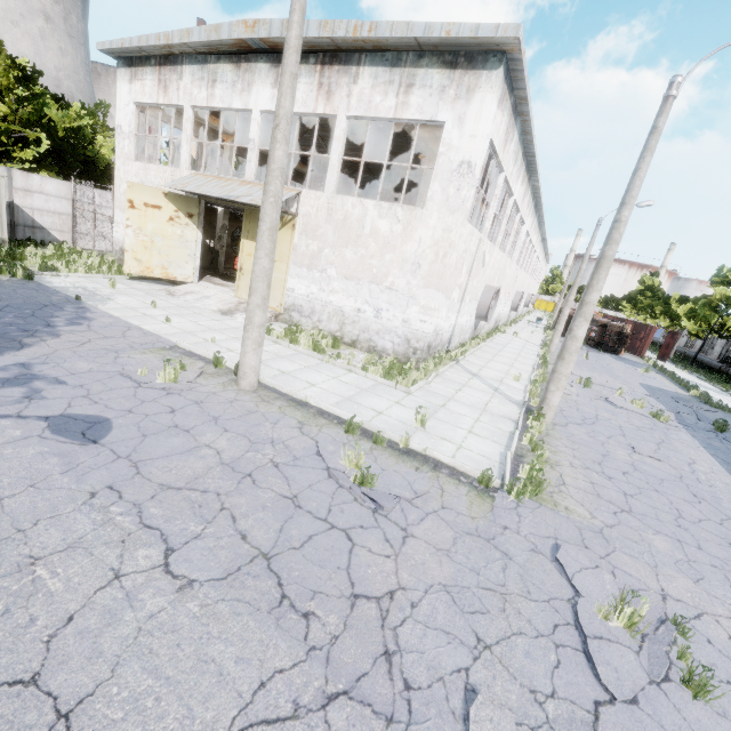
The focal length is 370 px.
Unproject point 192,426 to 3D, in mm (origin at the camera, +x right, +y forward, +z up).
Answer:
(-3083, 6512, -1089)

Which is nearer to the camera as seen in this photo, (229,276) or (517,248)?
(229,276)

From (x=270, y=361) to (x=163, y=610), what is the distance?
25.3 feet

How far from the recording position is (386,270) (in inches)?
521

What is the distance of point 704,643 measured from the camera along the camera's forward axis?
4449mm

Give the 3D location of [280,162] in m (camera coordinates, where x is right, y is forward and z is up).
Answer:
(-1.67, 7.18, 3.98)

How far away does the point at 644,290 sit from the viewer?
5641 centimetres

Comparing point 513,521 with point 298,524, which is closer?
point 298,524

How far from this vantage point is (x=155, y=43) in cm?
1566

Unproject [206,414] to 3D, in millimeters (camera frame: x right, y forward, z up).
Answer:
(-3067, 7035, -934)

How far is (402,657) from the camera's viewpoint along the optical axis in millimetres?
3506

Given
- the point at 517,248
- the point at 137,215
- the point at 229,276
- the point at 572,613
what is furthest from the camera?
the point at 517,248

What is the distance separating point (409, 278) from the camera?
12.9m

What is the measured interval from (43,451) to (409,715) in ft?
18.1

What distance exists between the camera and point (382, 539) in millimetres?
4910

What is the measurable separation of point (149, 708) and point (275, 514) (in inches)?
90.3

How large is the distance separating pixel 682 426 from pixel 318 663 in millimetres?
16473

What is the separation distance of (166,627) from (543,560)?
476 centimetres

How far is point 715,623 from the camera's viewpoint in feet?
15.8

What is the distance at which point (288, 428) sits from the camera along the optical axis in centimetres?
719

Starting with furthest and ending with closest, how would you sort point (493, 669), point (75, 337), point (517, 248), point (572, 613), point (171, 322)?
1. point (517, 248)
2. point (171, 322)
3. point (75, 337)
4. point (572, 613)
5. point (493, 669)

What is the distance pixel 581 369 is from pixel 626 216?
554 inches

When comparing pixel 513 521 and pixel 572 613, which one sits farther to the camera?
pixel 513 521
